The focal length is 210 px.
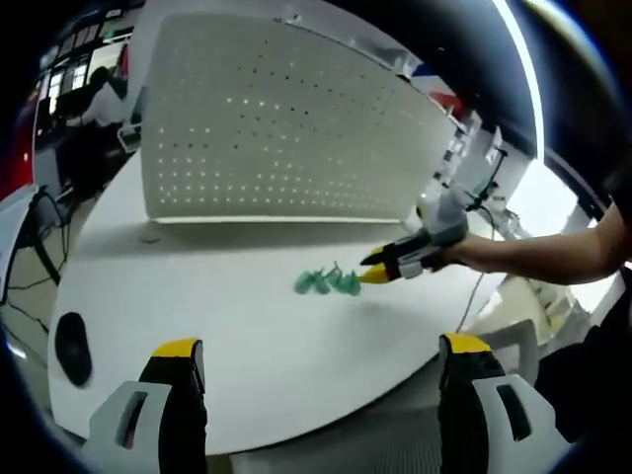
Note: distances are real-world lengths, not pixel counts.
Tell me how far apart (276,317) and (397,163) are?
0.436 m

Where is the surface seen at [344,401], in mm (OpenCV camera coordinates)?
(31, 200, 207)

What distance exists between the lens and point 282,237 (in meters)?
0.411

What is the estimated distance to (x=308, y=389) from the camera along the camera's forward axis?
0.209 m

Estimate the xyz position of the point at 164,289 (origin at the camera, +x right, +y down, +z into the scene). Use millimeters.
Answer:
(-222, 69, 236)

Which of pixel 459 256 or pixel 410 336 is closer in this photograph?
pixel 459 256

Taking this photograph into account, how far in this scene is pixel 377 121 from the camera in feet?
1.199

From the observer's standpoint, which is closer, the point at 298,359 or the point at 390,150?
the point at 298,359

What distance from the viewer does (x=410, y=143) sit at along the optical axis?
43.9 cm

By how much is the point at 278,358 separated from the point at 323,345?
0.066 metres

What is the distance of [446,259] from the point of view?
10.45 inches

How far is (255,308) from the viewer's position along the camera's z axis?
0.902 feet

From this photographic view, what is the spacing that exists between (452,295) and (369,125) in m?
0.447

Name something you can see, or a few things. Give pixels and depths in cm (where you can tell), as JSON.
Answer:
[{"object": "upright white perforated mounting plate", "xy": [276, 128], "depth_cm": 30.6}, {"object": "black mouse", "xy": [69, 346]}, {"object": "white table", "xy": [227, 326], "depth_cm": 23.9}]

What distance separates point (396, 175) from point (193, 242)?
0.486m

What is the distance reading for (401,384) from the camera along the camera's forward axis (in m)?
0.243

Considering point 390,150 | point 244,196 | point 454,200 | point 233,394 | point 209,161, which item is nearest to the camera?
point 233,394

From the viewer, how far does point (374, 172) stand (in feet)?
1.515
